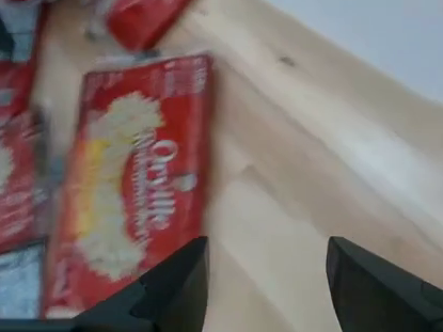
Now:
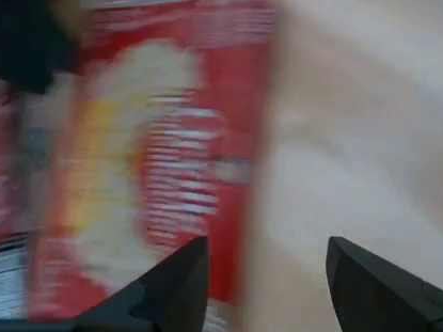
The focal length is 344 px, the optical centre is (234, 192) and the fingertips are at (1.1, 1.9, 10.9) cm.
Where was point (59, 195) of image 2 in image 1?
[67, 206]
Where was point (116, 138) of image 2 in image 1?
[107, 165]
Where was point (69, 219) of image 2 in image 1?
[76, 224]
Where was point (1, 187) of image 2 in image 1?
[27, 200]
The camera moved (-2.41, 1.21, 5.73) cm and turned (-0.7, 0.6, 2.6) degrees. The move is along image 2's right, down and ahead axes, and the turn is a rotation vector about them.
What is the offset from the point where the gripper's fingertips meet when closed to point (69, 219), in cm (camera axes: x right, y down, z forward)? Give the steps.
Same point in image 1: (76, 224)
Lens distortion: small
Corrected for the turn = (76, 224) rotated by (0.7, -0.6, -2.6) degrees = (73, 227)
Shift in y = 227 - 219 = 8 px, too small to triangulate
Depth ≈ 16.4 cm
Right of the camera = (x - centre x) × depth / focal length = (69 - 234) × 16.4 / 344 = -7.9 cm
Down from the camera = (y - centre y) × depth / focal length = (219 - 192) × 16.4 / 344 = 1.3 cm
Offset = (right, down, depth) - fingertips = (-7.9, 1.3, 16.4) - (1.1, 1.9, 10.9) = (-9.0, -0.6, 5.5) cm
Would closing now pinch that exact spot? no
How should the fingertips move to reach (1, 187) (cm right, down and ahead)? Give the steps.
Same point in image 1: (27, 200)
Lens distortion: small
Corrected for the turn = (27, 200) rotated by (0.7, -0.6, -2.6) degrees = (23, 205)
Shift in x = 23 - 1 = 22 px
Pixels from centre = 23 - 234 = -211 px
Depth = (focal length × move right - pixels from centre × move ahead) / shift = (344 × (-2.41) - (-211) × 5.73) / 22 = (-829.04 - (-1209.03)) / 22 = 379.99 / 22 = 17.3 cm
Right of the camera ≈ -11.9 cm
Down from the camera ≈ -0.3 cm
Offset = (right, down, depth) - fingertips = (-11.9, -0.3, 17.3) - (1.1, 1.9, 10.9) = (-13.0, -2.2, 6.4) cm
Would closing now pinch that exact spot? no
